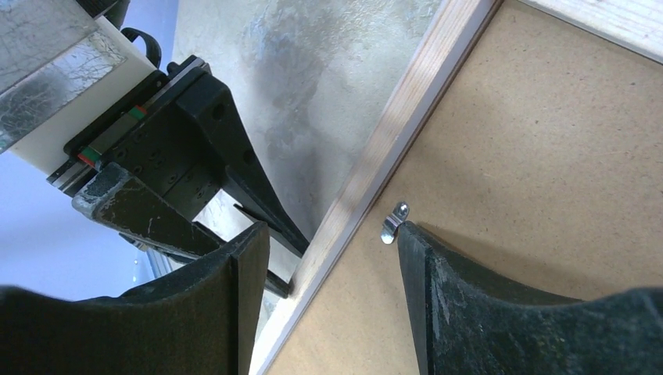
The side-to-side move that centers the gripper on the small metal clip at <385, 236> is 2.4cm right.
